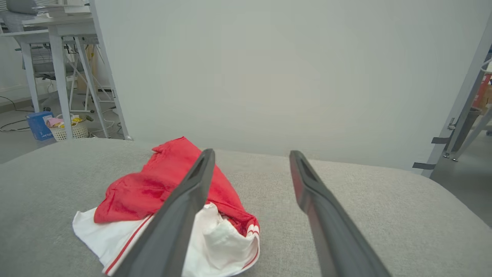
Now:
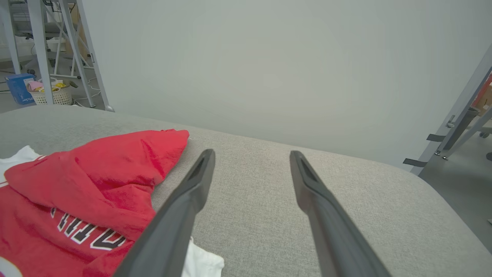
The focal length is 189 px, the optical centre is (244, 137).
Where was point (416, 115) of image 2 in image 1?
[418, 121]
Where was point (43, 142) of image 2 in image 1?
[85, 172]
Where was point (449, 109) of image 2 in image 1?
[448, 112]
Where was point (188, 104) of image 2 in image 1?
[203, 129]
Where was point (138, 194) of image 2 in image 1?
hidden
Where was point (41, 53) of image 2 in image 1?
[62, 91]
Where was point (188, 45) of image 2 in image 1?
[202, 77]
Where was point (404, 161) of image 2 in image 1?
[413, 165]
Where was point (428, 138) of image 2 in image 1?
[433, 141]
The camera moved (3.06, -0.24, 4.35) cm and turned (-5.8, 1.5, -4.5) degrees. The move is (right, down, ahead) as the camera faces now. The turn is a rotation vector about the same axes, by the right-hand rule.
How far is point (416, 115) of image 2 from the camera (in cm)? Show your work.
Match in image 1: (418, 121)
Lens distortion: too large to triangulate
Depth by eye ≈ 50.6 cm
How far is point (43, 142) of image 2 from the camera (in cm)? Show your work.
Match in image 1: (85, 172)
Lens distortion: too large to triangulate
Depth by eye ≈ 34.3 cm
